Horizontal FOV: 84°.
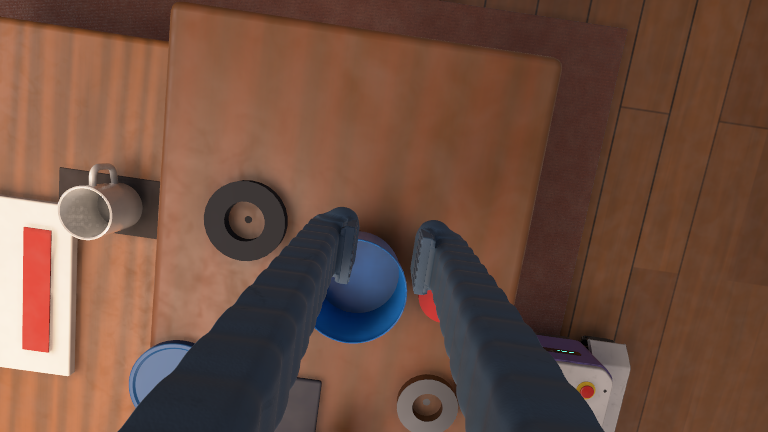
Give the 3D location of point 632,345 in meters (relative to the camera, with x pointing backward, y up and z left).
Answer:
(-1.298, -0.393, -0.755)

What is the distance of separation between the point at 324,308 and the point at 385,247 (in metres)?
0.10

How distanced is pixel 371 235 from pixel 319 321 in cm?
10.0

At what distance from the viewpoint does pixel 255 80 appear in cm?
43.1

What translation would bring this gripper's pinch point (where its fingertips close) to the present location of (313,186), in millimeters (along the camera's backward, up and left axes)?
(-145, 54, 75)

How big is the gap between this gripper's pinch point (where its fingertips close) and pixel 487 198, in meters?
0.19

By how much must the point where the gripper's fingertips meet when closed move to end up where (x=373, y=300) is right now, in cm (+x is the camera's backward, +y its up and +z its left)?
(-16.2, -6.8, 1.2)

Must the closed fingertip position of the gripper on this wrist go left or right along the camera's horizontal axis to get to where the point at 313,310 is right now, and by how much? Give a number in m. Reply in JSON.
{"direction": "left", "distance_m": 0.030}

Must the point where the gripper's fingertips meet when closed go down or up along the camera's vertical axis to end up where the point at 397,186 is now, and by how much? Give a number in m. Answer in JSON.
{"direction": "up", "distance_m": 0.054}

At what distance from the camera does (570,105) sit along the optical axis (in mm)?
1180

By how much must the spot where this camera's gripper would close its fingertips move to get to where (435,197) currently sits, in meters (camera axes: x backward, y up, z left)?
(-0.146, 0.043, -0.053)

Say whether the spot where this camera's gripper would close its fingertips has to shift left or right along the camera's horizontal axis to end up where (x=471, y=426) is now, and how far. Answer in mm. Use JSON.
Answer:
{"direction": "right", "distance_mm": 25}

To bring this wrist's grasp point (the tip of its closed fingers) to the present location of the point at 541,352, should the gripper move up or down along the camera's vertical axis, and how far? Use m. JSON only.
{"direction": "down", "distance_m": 0.018}

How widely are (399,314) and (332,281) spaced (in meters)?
0.09

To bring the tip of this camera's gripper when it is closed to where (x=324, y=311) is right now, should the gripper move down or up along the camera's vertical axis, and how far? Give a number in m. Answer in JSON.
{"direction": "down", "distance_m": 0.075}

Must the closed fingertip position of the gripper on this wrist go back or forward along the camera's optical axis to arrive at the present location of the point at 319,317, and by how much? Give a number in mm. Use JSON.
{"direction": "forward", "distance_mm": 122}

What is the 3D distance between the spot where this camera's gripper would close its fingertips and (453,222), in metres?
0.17

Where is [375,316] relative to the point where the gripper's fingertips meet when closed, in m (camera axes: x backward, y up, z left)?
(-0.146, -0.082, 0.010)

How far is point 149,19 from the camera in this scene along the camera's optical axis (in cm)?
115.3

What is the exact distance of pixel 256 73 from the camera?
1.409ft
